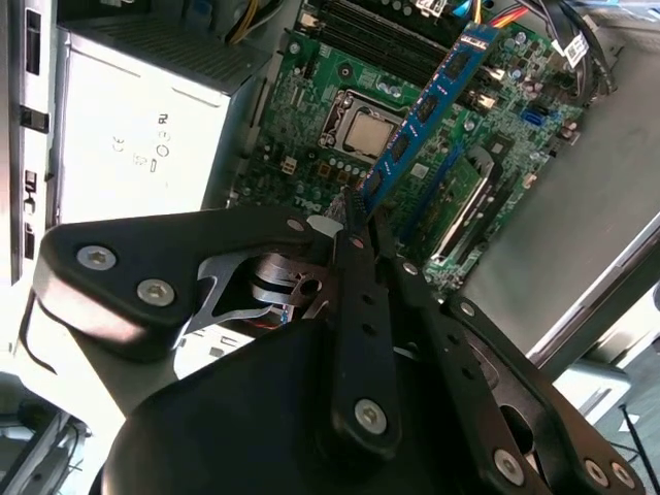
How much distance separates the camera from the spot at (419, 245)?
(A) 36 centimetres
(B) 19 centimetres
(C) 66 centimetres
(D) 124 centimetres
A

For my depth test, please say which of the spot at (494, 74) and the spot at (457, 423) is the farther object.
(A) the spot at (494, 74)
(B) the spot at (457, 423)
A

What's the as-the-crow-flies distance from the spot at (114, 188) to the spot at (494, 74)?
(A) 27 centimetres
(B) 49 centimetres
A

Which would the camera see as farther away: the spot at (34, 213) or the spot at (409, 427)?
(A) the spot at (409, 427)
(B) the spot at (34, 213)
B

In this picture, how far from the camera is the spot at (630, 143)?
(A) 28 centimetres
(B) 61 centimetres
A

